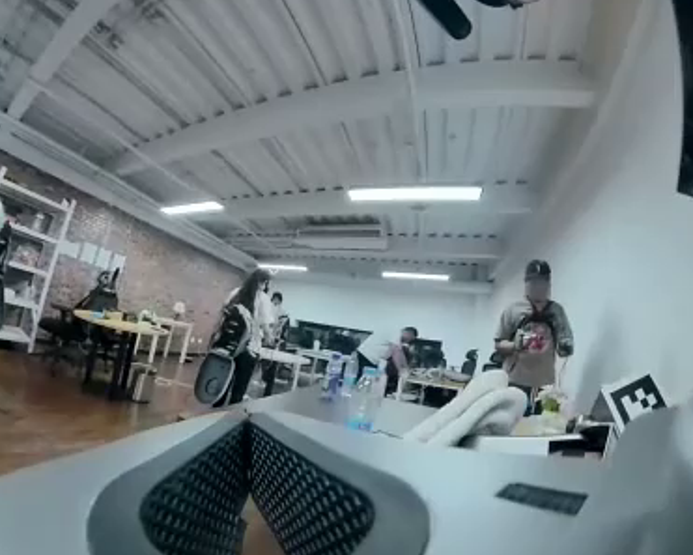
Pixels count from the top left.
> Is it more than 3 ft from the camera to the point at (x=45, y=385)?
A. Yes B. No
A. Yes
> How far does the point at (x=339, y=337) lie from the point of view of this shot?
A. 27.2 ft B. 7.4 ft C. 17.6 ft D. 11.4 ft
C. 17.6 ft
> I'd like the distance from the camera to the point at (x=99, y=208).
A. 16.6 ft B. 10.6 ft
B. 10.6 ft
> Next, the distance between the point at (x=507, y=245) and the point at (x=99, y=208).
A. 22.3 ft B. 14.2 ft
A. 22.3 ft
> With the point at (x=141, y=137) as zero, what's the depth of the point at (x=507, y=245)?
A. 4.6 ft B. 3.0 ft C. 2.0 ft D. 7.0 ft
D. 7.0 ft
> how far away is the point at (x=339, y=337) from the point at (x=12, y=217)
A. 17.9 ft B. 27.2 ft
A. 17.9 ft
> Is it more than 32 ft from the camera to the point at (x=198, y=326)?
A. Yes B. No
B. No
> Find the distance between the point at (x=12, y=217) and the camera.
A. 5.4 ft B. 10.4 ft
A. 5.4 ft
